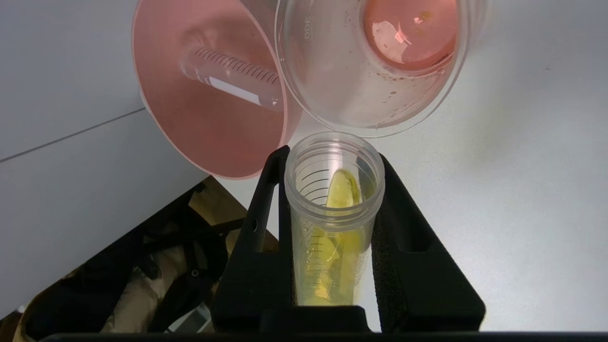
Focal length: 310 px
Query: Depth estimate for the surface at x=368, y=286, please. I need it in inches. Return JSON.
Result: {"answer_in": 14}
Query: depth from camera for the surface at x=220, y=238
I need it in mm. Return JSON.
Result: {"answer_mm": 1180}
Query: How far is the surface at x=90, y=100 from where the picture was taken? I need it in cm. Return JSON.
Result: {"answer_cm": 34}
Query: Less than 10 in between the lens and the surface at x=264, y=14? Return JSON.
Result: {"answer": true}
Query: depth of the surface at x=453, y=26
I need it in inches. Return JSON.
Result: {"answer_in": 8}
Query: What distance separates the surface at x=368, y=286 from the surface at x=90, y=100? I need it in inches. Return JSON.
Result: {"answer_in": 15}
